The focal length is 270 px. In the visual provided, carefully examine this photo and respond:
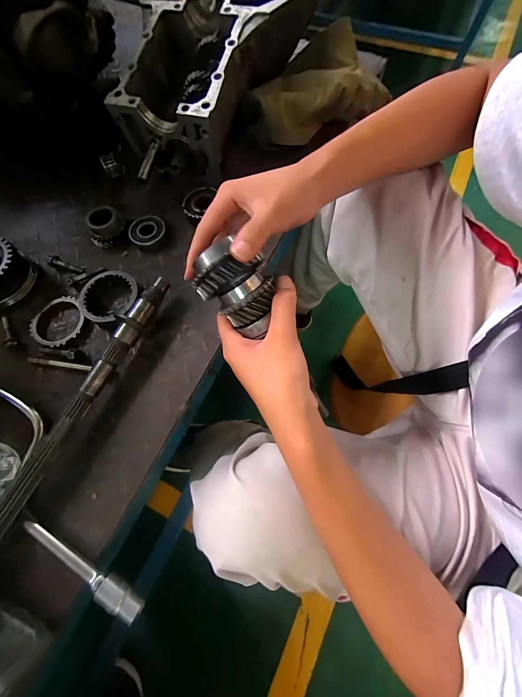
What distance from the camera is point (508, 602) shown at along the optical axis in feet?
0.615

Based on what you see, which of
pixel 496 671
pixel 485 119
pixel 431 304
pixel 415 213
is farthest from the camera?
pixel 431 304

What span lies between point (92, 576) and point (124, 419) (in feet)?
0.428

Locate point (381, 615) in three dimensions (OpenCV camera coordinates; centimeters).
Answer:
(8.7, 19.2, 19.3)

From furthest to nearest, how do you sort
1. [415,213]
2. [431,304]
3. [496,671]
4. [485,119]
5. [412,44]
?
[412,44] → [431,304] → [415,213] → [485,119] → [496,671]

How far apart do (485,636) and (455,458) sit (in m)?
0.169

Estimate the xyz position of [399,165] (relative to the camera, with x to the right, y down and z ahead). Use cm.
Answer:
(15.1, -19.9, 29.1)

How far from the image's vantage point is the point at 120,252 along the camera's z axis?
366 mm

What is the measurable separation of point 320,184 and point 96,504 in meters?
0.360

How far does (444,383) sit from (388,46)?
2215 millimetres

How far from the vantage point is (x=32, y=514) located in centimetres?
24.9

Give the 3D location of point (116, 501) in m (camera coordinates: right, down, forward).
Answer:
(-0.137, 0.145, 0.254)

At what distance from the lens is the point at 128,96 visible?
0.319 m

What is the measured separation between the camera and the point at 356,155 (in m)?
0.242

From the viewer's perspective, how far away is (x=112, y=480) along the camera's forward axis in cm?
26.2

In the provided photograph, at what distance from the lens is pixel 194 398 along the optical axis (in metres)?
0.293

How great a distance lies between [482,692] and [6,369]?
0.494 metres

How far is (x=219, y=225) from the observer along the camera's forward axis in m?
0.239

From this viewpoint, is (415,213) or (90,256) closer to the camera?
(415,213)

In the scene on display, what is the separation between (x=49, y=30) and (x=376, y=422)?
78.8cm

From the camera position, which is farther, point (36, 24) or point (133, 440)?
point (36, 24)

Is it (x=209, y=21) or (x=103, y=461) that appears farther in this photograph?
(x=209, y=21)

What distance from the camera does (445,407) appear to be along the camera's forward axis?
34.7cm
